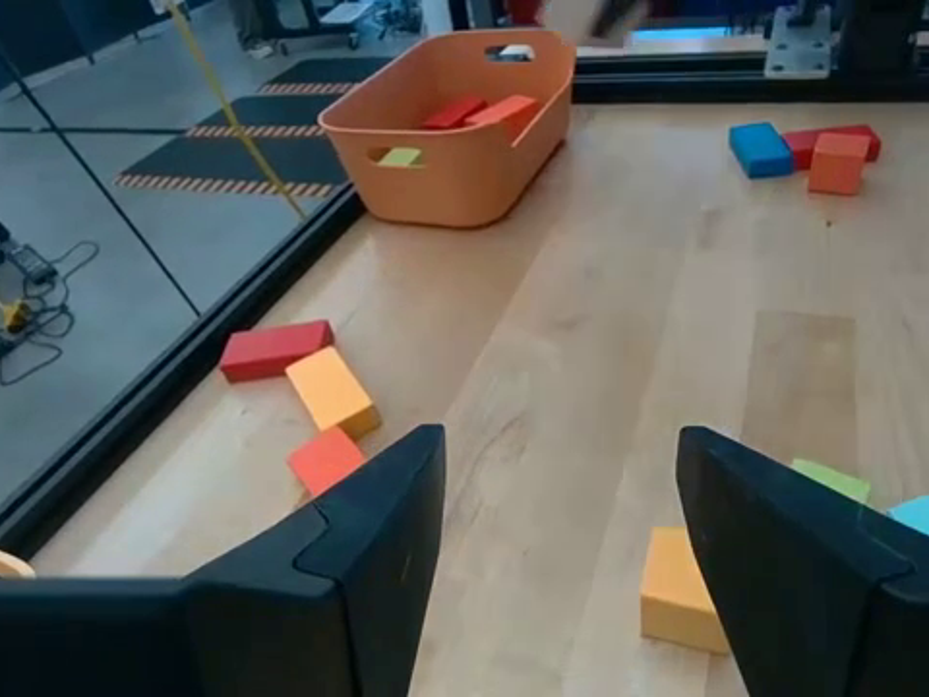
Question: how wide the orange block at (337, 403) is? (Unit: centimeters) Tell me briefly.
Answer: 2.8cm, roughly.

Question: Estimate the orange cube at (840, 148)'s real width, not how big it looks in the image. (Unit: centimeters) Tell me briefly.
Answer: Looks like 2.9cm.

Question: Is the orange block at (337, 403) nearer the camera than the orange cube at (840, 148), or is it the reverse? Tell me briefly.
Answer: Going with the orange block.

Question: Please report the distance between the lens and the small light-blue block at (759, 148). (Unit: centimeters) Tell me briefly.
Answer: The depth is 44.5cm.

